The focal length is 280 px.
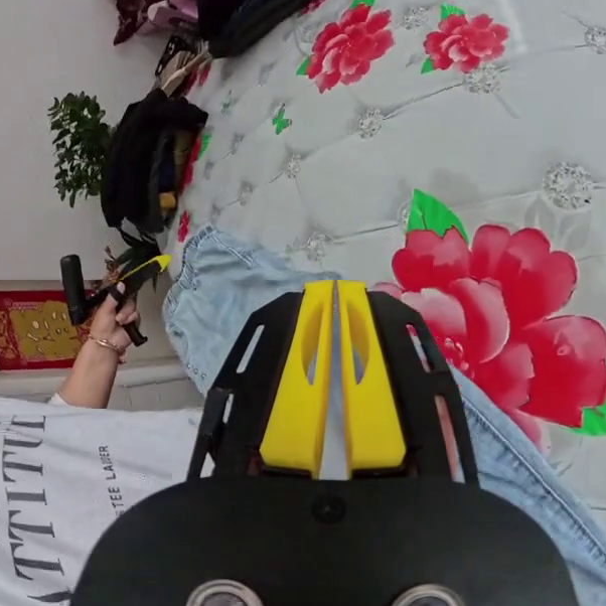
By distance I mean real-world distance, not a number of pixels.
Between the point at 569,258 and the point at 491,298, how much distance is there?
7.2 centimetres

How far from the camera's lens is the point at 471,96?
0.637 ft

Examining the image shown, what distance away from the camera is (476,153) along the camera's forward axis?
0.201 m

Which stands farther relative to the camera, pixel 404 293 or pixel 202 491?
pixel 404 293

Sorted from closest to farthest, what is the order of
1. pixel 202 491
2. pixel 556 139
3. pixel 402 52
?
pixel 202 491
pixel 556 139
pixel 402 52

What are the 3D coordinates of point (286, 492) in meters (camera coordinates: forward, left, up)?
(0.049, 0.004, -0.037)

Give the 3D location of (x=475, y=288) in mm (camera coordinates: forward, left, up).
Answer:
(211, -145, 11)

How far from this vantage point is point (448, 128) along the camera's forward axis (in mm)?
218

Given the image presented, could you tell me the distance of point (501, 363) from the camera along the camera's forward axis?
0.192 meters

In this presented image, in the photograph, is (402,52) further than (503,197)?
Yes

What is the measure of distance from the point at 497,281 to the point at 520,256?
0.093 feet

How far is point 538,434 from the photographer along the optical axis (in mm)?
163

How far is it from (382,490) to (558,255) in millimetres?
220

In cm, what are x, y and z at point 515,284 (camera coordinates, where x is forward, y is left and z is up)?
(18.5, -16.8, 1.3)

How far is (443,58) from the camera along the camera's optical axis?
0.677ft

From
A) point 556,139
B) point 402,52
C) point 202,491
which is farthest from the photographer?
point 402,52

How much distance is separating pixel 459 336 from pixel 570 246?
0.119m

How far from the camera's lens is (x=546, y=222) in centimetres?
16.3

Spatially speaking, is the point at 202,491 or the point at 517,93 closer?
the point at 202,491

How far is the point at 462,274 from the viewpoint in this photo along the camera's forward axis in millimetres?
220

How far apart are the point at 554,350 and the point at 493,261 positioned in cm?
8.8

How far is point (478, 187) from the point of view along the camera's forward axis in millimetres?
204

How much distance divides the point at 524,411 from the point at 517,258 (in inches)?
4.86
